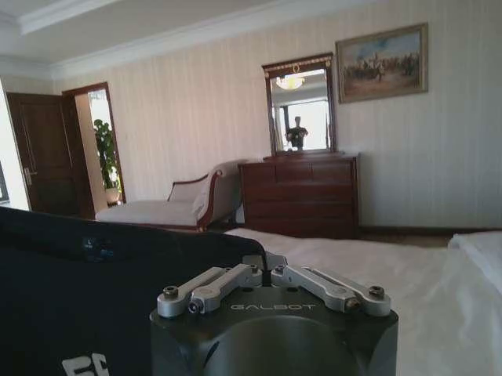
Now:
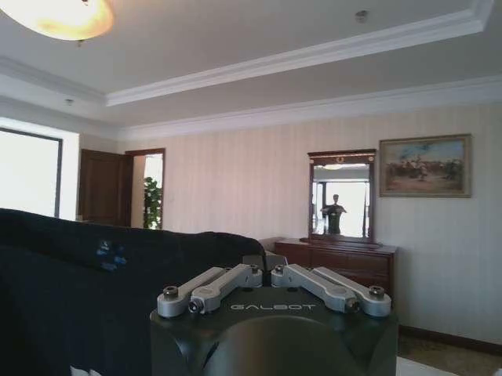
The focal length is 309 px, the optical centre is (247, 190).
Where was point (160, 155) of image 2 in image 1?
[103, 91]
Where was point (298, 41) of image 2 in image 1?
out of view
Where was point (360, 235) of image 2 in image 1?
[323, 146]
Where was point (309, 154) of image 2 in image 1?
[263, 67]
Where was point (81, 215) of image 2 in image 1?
[28, 168]
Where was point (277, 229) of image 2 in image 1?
[240, 152]
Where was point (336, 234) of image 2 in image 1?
[300, 148]
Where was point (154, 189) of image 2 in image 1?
[106, 132]
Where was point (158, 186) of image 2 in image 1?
[109, 127]
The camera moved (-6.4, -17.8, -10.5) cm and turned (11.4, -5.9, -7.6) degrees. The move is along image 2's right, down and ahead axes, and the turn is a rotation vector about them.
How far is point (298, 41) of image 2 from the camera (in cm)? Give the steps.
Same point in image 1: out of view, so can't triangulate
Estimated depth ≈ 245.9 cm
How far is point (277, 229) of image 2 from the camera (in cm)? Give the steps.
Same point in image 1: (240, 152)
Lens distortion: small
Corrected for the turn = (240, 152) rotated by (-11.4, 5.9, 7.6) degrees = (273, 215)
Disparity in y = 215 - 229 = -14 px
Pixels from centre = 215 - 190 = 25 px
Depth = (focal length · move down - pixels from centre · move ahead) / disparity = (309 · (-17.8) - 25 · (-10.5)) / (-14) = (-5500.2 - (-262.5)) / (-14) = -5237.7 / (-14) = 374.1 cm
